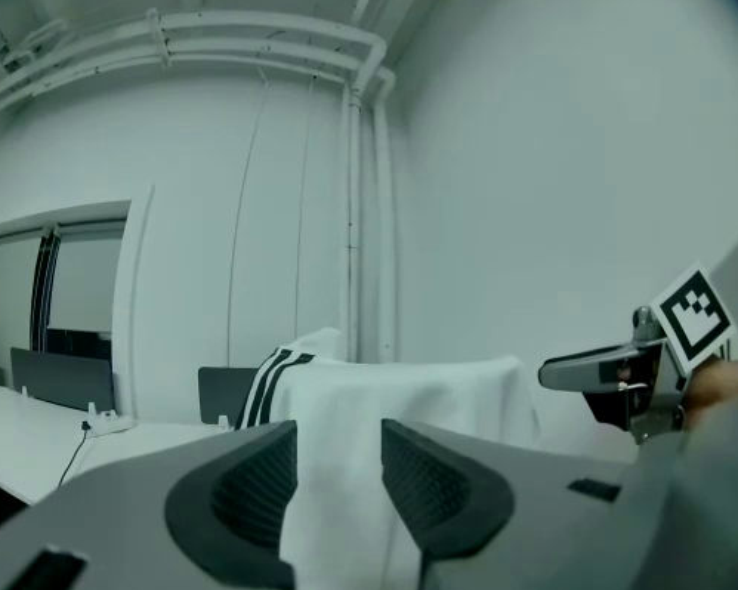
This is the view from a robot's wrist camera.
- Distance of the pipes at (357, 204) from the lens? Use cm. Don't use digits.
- One hundred thirteen centimetres
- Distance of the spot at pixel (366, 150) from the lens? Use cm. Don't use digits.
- One hundred twenty-eight centimetres
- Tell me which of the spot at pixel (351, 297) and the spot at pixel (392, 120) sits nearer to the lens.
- The spot at pixel (351, 297)
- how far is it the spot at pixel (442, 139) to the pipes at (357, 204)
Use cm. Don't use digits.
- Sixty-five centimetres
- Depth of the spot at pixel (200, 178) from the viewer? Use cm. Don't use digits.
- Eighty-seven centimetres
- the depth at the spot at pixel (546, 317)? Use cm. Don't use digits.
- Sixty-six centimetres
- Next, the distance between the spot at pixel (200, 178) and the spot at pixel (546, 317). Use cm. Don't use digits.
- One hundred fifty-nine centimetres
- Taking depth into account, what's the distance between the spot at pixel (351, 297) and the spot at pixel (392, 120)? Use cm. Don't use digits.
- One hundred thirty-eight centimetres
